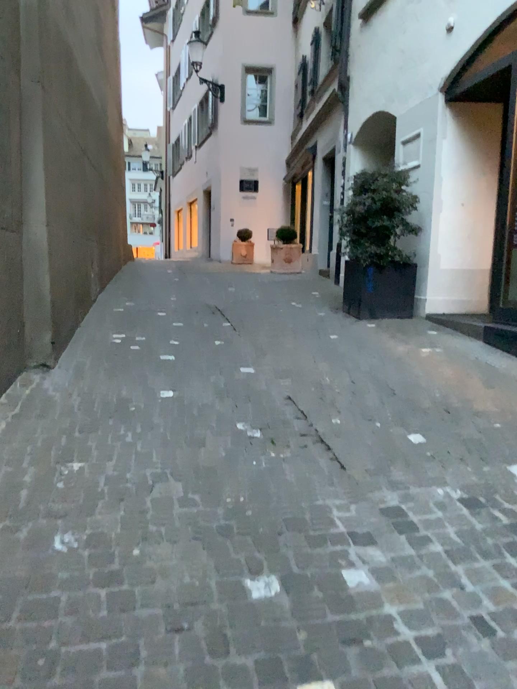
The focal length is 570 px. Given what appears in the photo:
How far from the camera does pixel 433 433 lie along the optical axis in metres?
3.13

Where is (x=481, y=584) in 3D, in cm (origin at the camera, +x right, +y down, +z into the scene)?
(76, 84, 193)

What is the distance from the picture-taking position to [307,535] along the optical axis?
2148 millimetres

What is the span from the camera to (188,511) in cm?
224

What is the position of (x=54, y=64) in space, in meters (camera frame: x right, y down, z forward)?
(-1.44, -1.93, 4.04)

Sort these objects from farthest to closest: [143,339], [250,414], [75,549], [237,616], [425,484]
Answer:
[143,339]
[250,414]
[425,484]
[75,549]
[237,616]

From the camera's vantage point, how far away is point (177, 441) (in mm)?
2887

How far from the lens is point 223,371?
4.14m

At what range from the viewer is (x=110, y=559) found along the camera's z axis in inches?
74.8

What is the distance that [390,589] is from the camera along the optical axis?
1882 mm

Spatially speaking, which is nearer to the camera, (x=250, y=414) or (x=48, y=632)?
(x=48, y=632)

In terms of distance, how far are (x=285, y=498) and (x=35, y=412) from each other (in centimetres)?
154

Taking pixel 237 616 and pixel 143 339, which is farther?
pixel 143 339

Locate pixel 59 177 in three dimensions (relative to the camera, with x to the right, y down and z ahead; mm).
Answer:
(-1478, -1189, 4254)

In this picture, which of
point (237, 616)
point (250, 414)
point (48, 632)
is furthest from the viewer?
point (250, 414)

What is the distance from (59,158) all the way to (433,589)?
381 centimetres

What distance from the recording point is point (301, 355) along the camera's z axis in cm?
468

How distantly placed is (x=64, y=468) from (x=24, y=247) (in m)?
1.71

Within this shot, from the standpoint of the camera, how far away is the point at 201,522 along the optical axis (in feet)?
7.13

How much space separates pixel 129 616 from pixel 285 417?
181cm

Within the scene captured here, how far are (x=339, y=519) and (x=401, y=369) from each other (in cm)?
220

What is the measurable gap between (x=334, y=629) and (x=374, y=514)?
27.7 inches

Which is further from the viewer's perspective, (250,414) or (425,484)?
(250,414)
